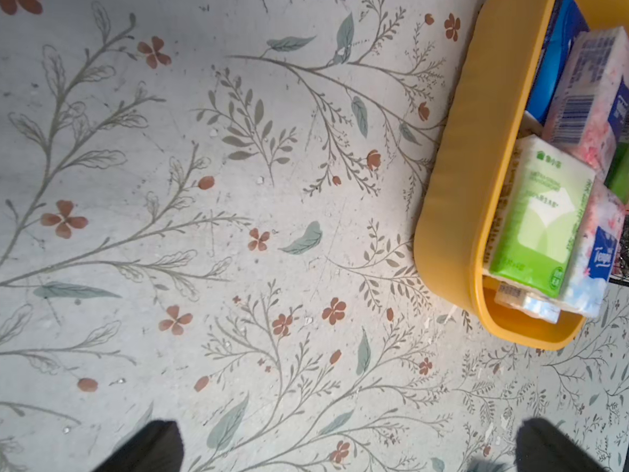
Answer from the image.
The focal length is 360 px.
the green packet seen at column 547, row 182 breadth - 4.6 cm
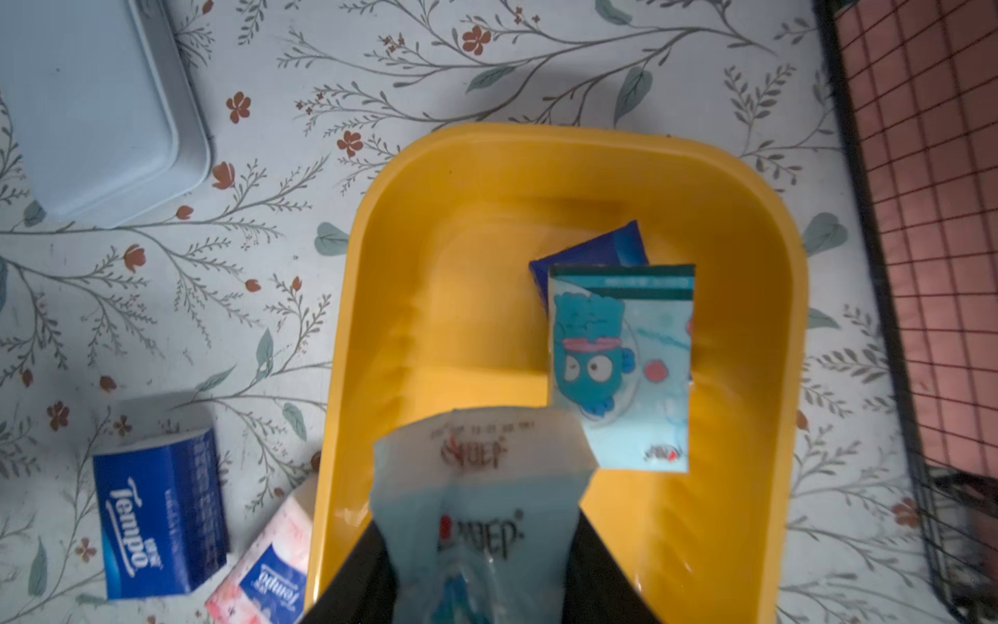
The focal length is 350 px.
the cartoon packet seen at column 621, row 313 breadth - 5.0 cm
